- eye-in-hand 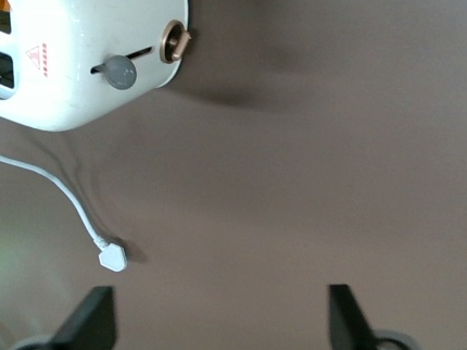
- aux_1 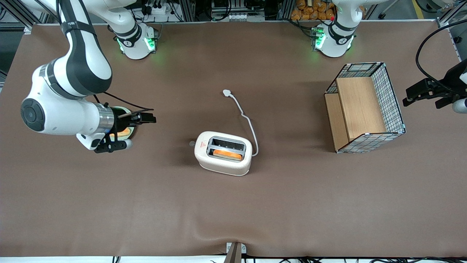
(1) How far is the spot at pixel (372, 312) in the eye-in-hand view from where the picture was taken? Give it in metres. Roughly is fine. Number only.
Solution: 0.48
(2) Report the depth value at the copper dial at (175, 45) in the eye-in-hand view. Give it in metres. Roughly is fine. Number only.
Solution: 0.37
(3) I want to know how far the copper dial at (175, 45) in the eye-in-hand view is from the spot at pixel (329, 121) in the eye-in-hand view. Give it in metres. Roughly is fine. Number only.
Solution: 0.16
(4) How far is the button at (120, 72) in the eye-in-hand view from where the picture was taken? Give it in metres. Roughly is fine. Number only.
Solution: 0.28
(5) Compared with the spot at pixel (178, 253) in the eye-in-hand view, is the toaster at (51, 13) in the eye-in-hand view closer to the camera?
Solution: yes
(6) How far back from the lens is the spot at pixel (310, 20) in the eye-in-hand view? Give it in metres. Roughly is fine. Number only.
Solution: 0.36
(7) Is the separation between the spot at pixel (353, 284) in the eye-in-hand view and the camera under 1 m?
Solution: yes
